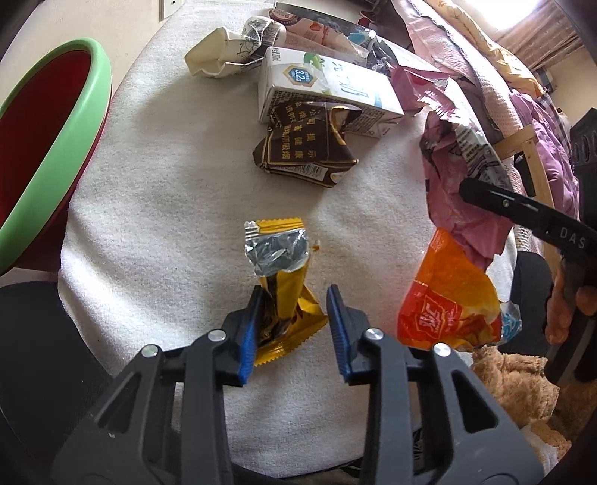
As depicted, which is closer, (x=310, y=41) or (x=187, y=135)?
(x=187, y=135)

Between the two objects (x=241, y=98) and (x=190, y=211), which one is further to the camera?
(x=241, y=98)

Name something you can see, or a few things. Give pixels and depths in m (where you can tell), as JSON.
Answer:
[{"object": "yellow snack wrapper", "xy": [282, 284], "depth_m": 0.089}, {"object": "milk carton", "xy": [321, 86], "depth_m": 0.129}, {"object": "green-rimmed red bin", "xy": [45, 149]}, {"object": "orange wrapper", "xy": [448, 302]}, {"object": "crushed brown cigarette pack", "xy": [310, 149], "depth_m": 0.124}, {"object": "cloth-covered table", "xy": [149, 224], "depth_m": 0.115}]

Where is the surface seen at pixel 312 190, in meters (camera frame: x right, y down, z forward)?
(0.010, -0.030, 0.152)

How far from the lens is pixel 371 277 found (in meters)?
0.15

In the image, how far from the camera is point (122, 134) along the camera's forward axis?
118 mm

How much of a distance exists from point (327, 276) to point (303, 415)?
0.10 meters

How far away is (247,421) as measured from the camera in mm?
103

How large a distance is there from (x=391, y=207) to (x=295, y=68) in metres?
0.13

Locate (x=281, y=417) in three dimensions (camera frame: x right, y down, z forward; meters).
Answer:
(-0.010, 0.115, 0.110)

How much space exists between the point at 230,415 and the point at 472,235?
199 mm

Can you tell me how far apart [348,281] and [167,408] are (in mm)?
126

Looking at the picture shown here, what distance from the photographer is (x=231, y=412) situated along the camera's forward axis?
0.332ft

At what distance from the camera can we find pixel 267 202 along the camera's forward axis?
0.14 meters

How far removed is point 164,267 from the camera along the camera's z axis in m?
0.11

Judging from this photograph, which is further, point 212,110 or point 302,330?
point 212,110

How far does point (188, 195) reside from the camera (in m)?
0.13

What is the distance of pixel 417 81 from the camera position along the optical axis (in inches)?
7.34
